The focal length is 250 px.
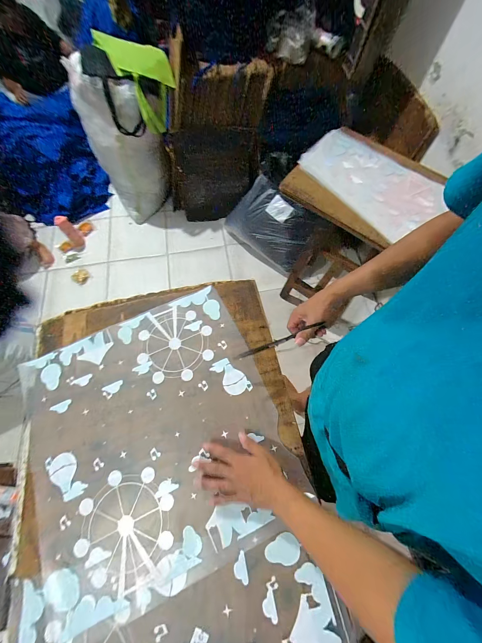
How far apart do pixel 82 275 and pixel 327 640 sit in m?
1.942

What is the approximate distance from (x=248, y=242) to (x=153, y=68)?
98.4 cm

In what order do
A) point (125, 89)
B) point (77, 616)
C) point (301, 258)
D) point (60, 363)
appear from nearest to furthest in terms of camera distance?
point (77, 616), point (60, 363), point (125, 89), point (301, 258)

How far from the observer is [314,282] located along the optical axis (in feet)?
5.507

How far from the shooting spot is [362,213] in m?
0.872

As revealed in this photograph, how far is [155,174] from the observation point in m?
1.619

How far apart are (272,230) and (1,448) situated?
187.0 cm

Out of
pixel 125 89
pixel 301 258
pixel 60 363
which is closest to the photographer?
pixel 60 363

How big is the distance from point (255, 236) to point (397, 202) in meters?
0.810

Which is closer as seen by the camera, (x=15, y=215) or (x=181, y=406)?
(x=181, y=406)

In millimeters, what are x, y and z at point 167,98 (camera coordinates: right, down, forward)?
(-381, -1157, 1298)

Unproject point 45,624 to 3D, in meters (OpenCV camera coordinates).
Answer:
(-0.351, 0.542, 0.448)

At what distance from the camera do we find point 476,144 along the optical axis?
35.82 inches

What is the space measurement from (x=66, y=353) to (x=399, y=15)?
157.5 cm

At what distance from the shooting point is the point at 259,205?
1455mm

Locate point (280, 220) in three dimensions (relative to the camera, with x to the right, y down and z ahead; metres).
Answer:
(0.231, -0.590, 1.468)

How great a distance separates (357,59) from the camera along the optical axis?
97.6cm

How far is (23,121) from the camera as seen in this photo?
5.193 feet

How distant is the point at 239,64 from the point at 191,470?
165.5 cm

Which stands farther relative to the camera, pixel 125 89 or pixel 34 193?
pixel 34 193

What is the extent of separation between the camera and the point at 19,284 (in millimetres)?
1510

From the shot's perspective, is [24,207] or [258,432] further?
[24,207]

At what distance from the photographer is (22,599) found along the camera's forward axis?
46.4 centimetres
